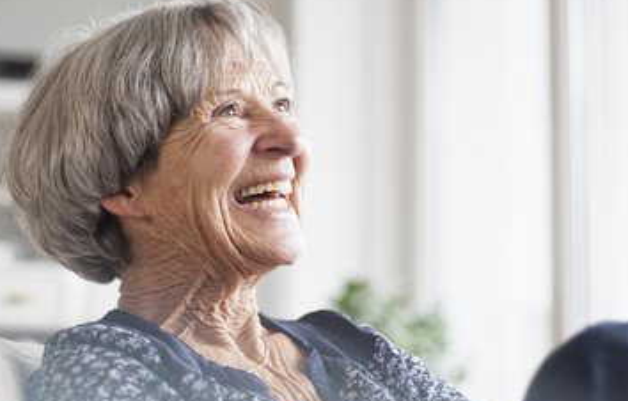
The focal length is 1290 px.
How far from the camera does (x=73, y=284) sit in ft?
15.0

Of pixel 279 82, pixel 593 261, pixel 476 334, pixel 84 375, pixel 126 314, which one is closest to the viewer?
pixel 84 375

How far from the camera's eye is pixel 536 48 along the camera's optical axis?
13.3 ft

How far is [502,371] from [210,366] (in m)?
3.13

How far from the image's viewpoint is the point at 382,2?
15.9ft

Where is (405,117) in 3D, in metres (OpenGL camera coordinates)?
(0.34, 0.30, -4.79)

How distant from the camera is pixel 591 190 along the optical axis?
3.37m

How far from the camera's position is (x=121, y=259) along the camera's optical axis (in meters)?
1.43

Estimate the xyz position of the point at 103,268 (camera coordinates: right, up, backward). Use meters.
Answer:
(-0.24, -0.08, -1.45)

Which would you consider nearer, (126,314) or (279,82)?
(126,314)

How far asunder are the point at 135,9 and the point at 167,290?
1.09ft

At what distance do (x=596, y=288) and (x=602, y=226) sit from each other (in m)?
0.16

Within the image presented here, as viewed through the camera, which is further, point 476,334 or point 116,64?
point 476,334

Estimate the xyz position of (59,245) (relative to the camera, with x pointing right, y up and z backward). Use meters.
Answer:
(-0.28, -0.05, -1.42)

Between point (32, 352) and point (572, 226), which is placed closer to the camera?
point (32, 352)

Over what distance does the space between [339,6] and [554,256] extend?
65.4 inches

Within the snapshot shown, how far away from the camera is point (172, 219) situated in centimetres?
137

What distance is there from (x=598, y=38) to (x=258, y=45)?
2124 millimetres

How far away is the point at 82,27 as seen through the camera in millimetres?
1472

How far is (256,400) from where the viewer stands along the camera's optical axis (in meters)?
1.13

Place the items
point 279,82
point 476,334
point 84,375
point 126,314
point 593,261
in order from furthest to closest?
point 476,334 → point 593,261 → point 279,82 → point 126,314 → point 84,375

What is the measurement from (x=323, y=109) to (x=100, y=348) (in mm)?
3659

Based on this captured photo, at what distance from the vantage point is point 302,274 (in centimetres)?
464
